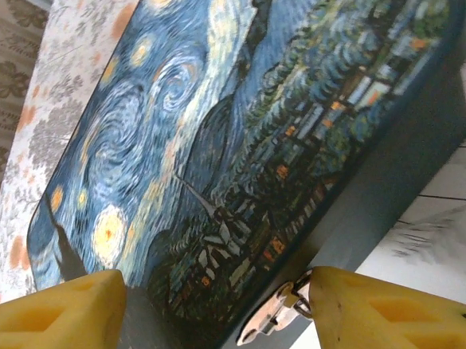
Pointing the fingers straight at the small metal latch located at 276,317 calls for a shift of 17 millimeters to the right and 7 millimeters down.
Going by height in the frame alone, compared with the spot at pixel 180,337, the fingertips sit higher.
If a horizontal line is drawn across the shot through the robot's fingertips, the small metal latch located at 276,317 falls below it.
